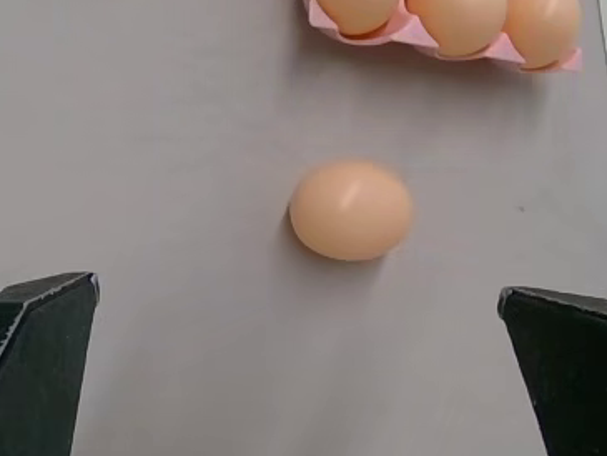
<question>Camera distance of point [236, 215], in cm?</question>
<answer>24.2</answer>
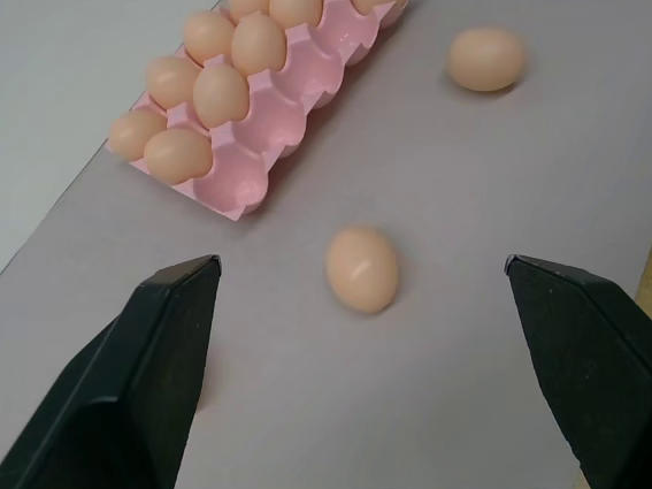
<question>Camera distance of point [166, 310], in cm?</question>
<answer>7.0</answer>
